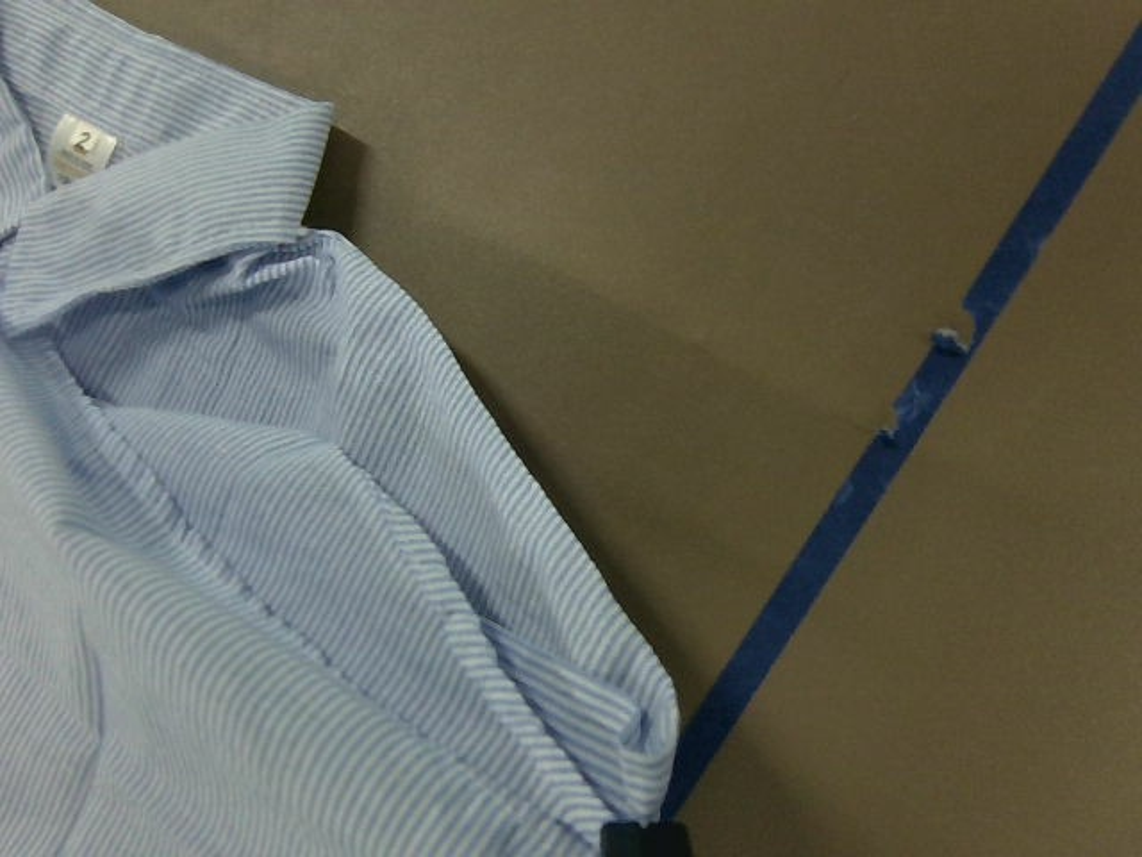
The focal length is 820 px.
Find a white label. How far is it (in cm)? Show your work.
Pixel: (81, 150)
Edges: (62, 184), (91, 125)
Size in pixels = √((91 − 62)² + (184 − 125)²) = 66 px
Physical size ≈ 2.1 cm
Depth = focal length × physical size ÷ size in pixels = 820 × 2.1 ÷ 66 = 26.1 cm
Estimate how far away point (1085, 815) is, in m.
0.204
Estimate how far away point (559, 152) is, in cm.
24.9
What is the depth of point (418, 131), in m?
0.259
